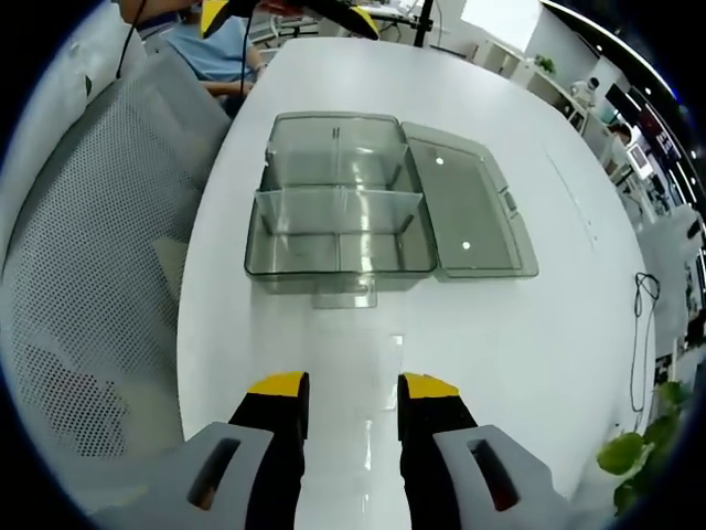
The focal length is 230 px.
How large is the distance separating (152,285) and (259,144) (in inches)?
7.34

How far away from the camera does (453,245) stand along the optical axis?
0.546 ft

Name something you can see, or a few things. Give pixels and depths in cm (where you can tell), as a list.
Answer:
- grey mesh chair (88, 276)
- box (335, 210): 16.2 cm

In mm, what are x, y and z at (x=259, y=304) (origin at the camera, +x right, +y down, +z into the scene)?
(-70, 25, 163)

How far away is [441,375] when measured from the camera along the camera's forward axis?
6.20 inches

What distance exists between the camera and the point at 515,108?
380 mm

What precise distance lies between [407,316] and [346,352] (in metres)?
0.053

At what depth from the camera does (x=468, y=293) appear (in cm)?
18.4

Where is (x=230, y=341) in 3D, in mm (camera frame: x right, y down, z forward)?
(-91, 53, 150)

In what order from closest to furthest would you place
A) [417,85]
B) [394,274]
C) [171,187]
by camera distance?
1. [394,274]
2. [171,187]
3. [417,85]

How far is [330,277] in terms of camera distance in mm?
128

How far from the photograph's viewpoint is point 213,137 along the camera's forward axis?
220 mm

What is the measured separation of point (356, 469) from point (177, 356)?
6.78 inches

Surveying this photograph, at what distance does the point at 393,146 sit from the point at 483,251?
113mm

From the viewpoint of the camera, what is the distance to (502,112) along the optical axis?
1.133 ft

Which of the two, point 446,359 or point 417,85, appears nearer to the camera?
point 446,359

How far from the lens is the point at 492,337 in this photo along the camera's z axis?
0.171 metres
